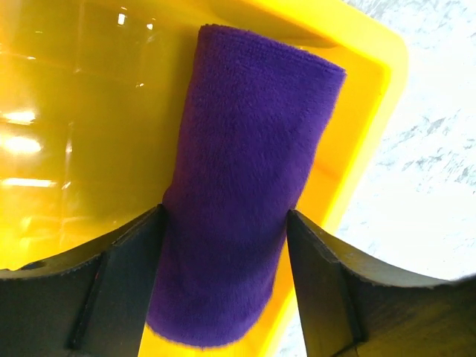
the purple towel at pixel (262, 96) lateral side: right
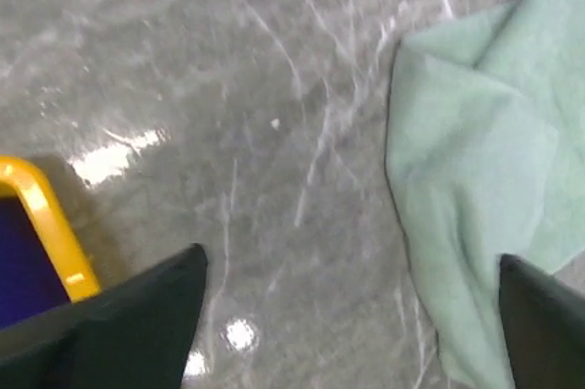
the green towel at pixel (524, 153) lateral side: right
